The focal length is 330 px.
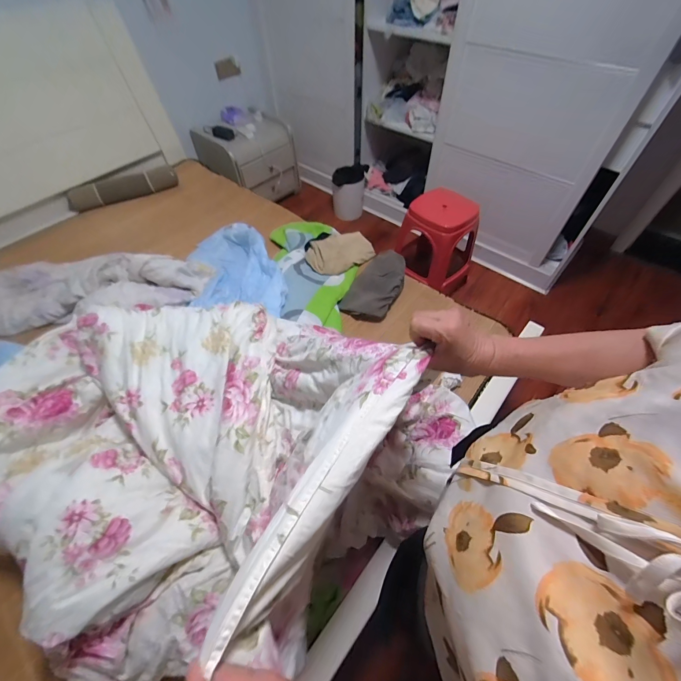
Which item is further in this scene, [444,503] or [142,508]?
[142,508]

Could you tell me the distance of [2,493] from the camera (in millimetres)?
683

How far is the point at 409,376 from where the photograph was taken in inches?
15.24

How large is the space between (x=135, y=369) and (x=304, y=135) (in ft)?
6.006

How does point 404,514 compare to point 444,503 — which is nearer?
point 444,503

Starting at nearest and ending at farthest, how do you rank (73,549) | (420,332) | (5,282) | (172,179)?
(420,332)
(73,549)
(5,282)
(172,179)

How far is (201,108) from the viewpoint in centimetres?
203.6

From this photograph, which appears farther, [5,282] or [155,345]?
[5,282]

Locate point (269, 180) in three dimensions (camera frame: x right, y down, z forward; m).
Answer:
(-0.428, -0.966, 1.974)

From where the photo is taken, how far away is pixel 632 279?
1.762 meters

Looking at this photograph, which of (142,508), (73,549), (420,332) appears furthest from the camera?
(142,508)

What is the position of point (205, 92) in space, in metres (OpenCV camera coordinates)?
(-0.813, -1.488, 1.960)

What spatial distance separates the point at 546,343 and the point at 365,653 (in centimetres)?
94.8

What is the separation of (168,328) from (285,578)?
2.400ft

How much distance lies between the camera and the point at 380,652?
858 mm

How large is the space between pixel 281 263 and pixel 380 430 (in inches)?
38.76

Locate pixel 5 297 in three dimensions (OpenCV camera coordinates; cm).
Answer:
(-121.0, -15.5, 117.9)

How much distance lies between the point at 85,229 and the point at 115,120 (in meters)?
0.550

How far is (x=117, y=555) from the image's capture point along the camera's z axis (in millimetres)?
587

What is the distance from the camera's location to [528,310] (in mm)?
1746

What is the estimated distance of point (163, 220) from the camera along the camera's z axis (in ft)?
5.230

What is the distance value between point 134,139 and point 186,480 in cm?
177.4

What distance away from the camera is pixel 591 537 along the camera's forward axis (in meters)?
0.214
